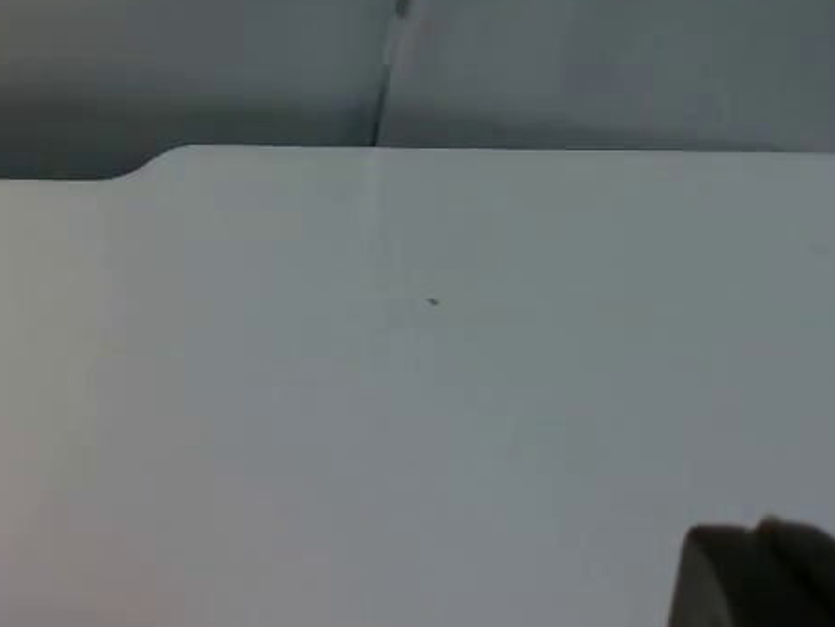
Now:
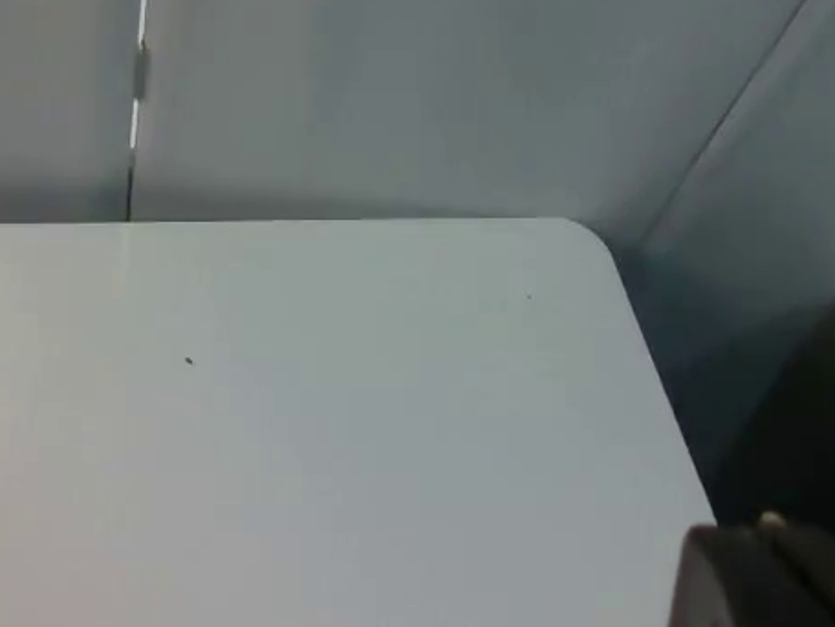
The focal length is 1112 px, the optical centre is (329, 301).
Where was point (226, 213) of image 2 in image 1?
[479, 140]
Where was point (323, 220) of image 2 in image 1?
[586, 152]
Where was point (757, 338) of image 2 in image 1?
out of view
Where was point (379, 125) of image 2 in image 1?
[664, 48]
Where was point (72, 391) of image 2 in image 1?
[315, 326]
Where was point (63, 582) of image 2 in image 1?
[303, 525]
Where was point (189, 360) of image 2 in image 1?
[432, 302]
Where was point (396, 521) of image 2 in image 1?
[657, 493]
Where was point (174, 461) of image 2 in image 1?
[418, 408]
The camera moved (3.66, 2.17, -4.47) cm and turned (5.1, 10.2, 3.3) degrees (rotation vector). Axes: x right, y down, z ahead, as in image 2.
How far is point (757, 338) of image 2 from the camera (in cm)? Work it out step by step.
Match in image 1: out of view, so can't triangulate
Depth ≈ 101.9 cm
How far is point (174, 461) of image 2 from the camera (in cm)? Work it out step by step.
Match in image 1: (418, 408)
Lens distortion: small
With the camera's turn undone = (418, 408) rotated by (-5.1, -10.2, -3.3) degrees = (228, 510)
Parallax in x = 228 − 174 = 54 px
Pixels from centre = 228 − 329 = -101 px
Depth = (focal length × move right − pixels from centre × move ahead) ÷ parallax = (1112 × 3.66 − (-101) × (-4.47)) ÷ 54 = (4069.92 − 451.47) ÷ 54 = 3618.45 ÷ 54 = 67.0 cm
